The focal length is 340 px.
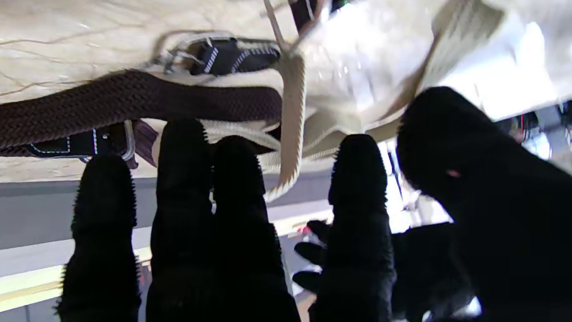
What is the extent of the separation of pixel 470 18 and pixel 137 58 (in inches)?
9.57

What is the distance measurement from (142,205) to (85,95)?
0.374 meters

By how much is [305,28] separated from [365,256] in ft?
0.326

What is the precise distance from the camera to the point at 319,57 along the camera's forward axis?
27.6 centimetres

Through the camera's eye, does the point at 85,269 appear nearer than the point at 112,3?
Yes

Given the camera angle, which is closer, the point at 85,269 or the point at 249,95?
the point at 85,269

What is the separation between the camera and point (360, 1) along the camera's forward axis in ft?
0.706

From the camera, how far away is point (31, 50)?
0.169 m

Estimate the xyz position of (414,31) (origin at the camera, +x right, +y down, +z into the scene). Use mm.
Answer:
(97, -99, 275)

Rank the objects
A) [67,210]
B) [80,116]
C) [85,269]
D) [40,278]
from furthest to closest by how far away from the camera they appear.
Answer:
1. [67,210]
2. [40,278]
3. [80,116]
4. [85,269]

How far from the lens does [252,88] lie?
0.970ft

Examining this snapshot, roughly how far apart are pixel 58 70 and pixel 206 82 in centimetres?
10.3

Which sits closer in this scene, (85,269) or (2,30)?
(85,269)

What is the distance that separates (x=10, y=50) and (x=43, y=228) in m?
0.342

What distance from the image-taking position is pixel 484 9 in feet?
0.858

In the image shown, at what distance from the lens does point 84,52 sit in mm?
185

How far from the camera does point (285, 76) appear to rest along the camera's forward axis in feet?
0.841

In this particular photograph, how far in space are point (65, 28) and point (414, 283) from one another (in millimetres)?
342

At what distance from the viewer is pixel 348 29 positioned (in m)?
0.245

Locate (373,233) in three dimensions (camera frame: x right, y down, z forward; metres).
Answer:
(0.028, 0.024, 0.116)

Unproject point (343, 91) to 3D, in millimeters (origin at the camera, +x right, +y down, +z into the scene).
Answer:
(57, -71, 361)

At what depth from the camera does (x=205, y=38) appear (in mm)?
205

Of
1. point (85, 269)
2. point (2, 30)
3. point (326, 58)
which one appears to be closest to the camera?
point (85, 269)
